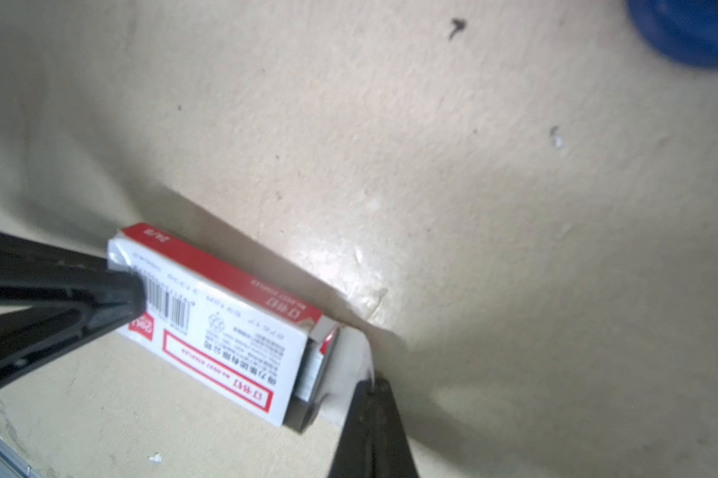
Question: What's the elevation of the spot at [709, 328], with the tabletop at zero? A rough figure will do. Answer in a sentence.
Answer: Relative to the tabletop, the height of the spot at [709, 328] is 0 inches.

